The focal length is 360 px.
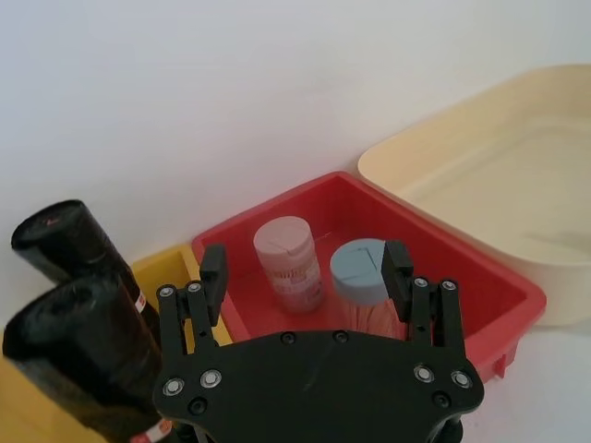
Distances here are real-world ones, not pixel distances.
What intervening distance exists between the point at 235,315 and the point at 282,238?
76 millimetres

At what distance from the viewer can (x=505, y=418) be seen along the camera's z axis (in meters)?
0.24

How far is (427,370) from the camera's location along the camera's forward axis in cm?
11.3

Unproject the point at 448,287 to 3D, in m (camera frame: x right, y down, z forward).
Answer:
(0.064, 0.027, 0.151)

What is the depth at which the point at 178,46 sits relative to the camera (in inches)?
11.45

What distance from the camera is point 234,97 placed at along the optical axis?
1.084ft

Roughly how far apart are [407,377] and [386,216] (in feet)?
0.80

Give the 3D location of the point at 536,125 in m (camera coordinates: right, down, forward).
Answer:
(0.355, -0.142, 0.527)

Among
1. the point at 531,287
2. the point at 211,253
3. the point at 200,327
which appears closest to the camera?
the point at 200,327

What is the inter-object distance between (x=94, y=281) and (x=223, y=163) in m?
0.19

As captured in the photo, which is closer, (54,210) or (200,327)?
(200,327)

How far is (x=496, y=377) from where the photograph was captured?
0.880 ft

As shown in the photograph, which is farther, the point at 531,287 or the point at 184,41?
the point at 184,41

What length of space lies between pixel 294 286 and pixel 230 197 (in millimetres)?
114

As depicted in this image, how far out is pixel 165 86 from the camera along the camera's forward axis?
0.972 ft

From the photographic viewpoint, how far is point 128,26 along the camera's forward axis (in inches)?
10.56

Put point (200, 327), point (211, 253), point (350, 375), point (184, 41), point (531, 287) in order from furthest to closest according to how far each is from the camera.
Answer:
point (184, 41) > point (531, 287) > point (211, 253) > point (200, 327) > point (350, 375)

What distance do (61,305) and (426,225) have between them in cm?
25.8

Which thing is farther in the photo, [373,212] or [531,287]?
[373,212]

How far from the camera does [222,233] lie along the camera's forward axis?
0.37m

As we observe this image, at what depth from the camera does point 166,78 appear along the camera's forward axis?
29.5cm

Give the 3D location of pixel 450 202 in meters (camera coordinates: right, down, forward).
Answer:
(0.191, -0.025, 0.445)

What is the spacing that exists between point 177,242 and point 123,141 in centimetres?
10.7
